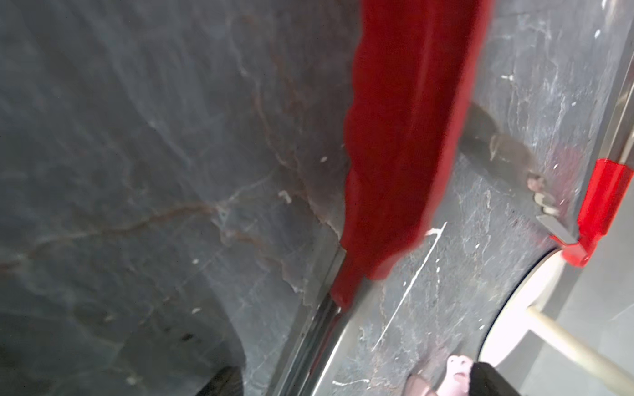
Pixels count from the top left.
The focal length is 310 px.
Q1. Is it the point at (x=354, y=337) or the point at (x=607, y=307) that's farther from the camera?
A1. the point at (x=607, y=307)

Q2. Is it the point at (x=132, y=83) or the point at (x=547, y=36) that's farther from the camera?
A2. the point at (x=547, y=36)

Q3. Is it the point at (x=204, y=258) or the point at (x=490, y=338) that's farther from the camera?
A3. the point at (x=490, y=338)

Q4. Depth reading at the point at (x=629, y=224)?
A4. 367 millimetres

